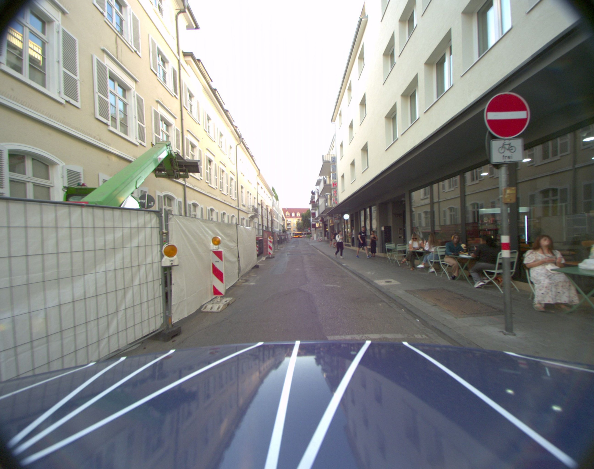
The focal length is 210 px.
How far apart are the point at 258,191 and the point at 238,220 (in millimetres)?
18256

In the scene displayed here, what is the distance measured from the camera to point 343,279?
7.61m

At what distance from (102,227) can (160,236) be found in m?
0.74

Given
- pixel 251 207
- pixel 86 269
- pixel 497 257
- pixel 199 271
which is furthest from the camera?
pixel 251 207

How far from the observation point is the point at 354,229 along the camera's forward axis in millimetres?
17579

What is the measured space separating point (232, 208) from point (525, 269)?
21.9 metres

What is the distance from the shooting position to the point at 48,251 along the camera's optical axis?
81.1 inches

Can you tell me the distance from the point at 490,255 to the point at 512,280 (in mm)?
720

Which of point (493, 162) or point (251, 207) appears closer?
point (493, 162)

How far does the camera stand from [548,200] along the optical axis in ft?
29.2

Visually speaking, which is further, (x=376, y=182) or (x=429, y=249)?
(x=376, y=182)

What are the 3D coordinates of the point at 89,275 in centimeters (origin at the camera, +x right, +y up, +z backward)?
(-240, -45, -240)

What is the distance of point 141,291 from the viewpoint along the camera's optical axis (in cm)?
296

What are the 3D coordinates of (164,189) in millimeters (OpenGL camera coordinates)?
(-6927, 2471, -10776)

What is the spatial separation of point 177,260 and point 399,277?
6.51 meters

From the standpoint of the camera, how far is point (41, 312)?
2035 mm

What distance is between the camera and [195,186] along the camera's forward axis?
1422 cm

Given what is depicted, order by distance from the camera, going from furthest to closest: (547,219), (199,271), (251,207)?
(251,207) → (547,219) → (199,271)

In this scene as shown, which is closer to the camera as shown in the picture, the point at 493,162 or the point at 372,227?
the point at 493,162

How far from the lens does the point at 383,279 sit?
697 cm

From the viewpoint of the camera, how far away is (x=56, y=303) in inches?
84.4

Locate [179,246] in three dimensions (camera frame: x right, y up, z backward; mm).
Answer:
(-2066, -170, -3634)

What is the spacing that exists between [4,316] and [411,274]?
8.58 m
